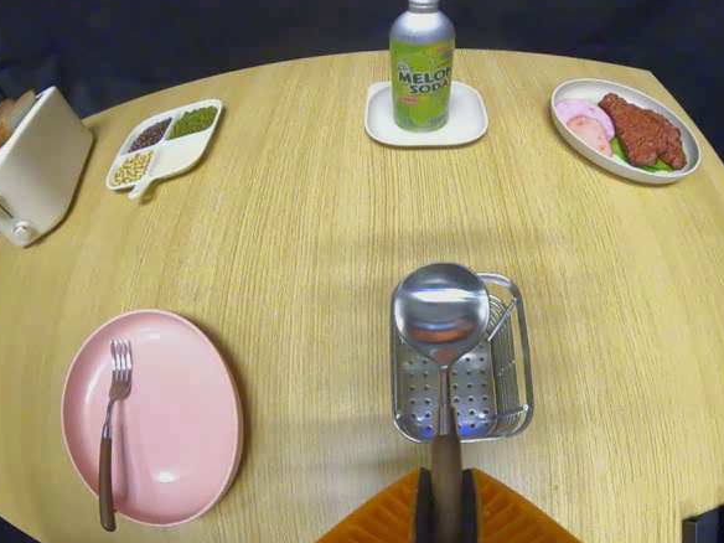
In camera coordinates, the spot at <319, 299> has a depth of 0.338 m.
The segment joining the spot at <498, 525> and the spot at <600, 474> has a length of 0.211 m.
Looking through the camera, the spot at <225, 513> is about 0.257 m away.
